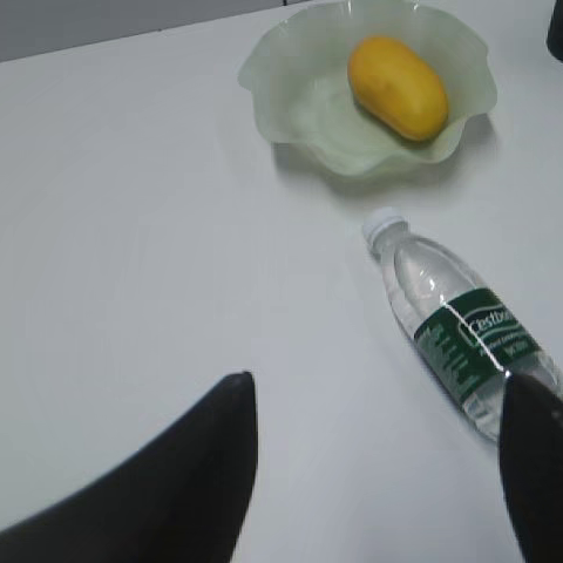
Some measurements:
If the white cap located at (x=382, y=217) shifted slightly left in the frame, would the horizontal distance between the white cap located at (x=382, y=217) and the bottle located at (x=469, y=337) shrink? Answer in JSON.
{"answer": "no"}
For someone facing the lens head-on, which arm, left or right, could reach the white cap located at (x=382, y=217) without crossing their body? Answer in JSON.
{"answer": "left"}
